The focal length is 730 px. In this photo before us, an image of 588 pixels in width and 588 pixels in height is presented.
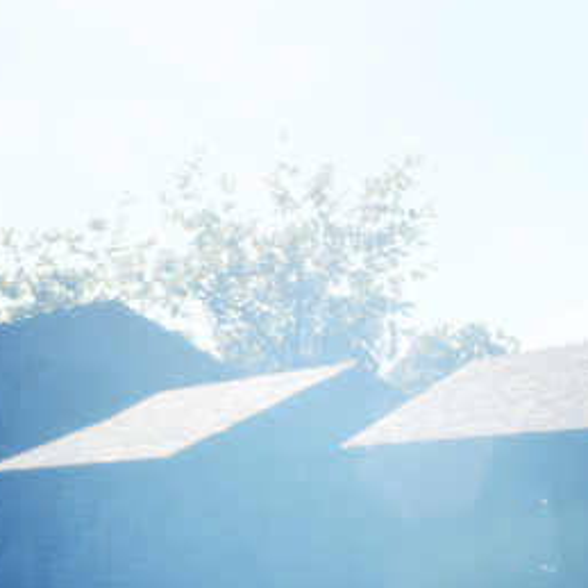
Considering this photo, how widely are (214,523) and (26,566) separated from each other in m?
6.06

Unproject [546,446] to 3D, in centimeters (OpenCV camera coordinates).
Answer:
(465, 284, 1283)

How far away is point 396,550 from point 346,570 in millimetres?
2409

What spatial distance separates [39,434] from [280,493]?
8.17m

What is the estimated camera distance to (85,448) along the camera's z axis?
16784 millimetres

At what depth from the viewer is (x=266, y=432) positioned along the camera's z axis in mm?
16630

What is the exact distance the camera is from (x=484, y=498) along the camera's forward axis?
13.4 meters

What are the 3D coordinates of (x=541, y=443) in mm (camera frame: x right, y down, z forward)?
(4591, 2808, 12894)

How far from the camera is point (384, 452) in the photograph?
20.2m

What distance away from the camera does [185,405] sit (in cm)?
1940

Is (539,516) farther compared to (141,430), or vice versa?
(539,516)

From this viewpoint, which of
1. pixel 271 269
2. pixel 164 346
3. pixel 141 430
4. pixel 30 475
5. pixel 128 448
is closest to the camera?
pixel 128 448

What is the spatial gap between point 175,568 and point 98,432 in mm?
4961

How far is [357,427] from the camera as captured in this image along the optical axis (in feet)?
63.7

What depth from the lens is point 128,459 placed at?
1430 centimetres

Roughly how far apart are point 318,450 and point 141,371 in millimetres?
10901

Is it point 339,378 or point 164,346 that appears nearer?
point 339,378

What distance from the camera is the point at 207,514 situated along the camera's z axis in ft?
48.7

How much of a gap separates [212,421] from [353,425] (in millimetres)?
4804

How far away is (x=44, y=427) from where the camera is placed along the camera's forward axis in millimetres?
22370

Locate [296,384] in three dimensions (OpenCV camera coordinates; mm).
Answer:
(130, 2309, 17883)

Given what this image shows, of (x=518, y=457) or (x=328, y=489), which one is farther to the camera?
(x=328, y=489)

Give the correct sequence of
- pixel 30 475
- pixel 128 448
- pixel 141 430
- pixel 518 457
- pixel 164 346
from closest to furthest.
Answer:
pixel 518 457 → pixel 128 448 → pixel 141 430 → pixel 30 475 → pixel 164 346
